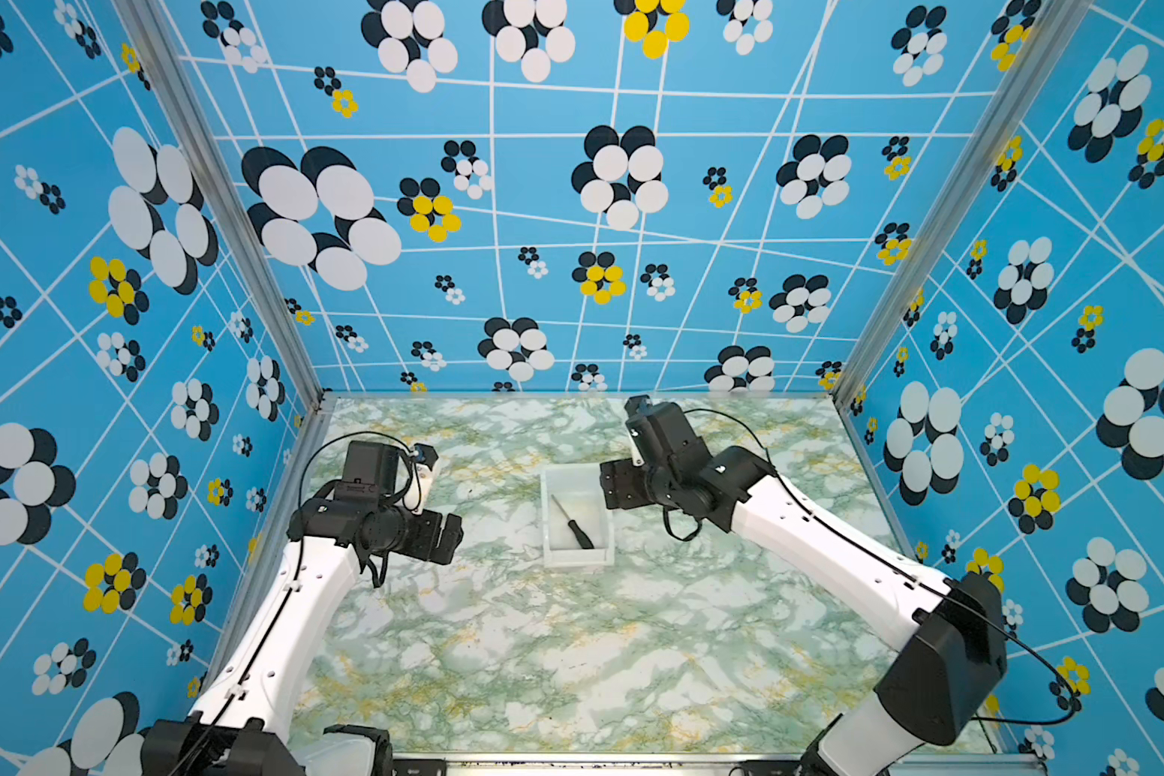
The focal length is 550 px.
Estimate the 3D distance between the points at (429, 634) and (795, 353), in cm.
92.0
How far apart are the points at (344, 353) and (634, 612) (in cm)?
79.6
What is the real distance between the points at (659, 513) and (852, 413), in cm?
55.1
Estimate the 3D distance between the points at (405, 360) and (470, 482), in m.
0.327
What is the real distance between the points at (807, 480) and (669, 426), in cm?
60.0
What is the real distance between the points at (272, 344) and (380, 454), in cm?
62.8
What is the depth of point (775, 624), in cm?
89.8
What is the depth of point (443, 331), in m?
1.143
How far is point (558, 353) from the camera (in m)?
1.195
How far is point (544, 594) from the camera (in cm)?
93.6
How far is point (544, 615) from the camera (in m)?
0.911
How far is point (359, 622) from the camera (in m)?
0.910
